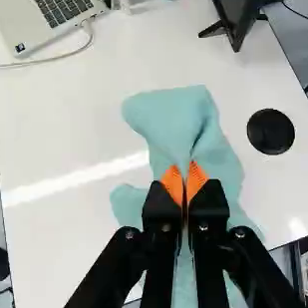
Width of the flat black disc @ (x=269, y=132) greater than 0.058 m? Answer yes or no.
Yes.
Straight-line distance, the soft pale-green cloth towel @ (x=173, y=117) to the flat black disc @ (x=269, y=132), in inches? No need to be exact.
It comes to 12 in.
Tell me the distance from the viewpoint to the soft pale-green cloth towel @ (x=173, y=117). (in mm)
That's 206 mm.
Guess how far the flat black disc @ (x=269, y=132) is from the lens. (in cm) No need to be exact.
About 45 cm from the camera.
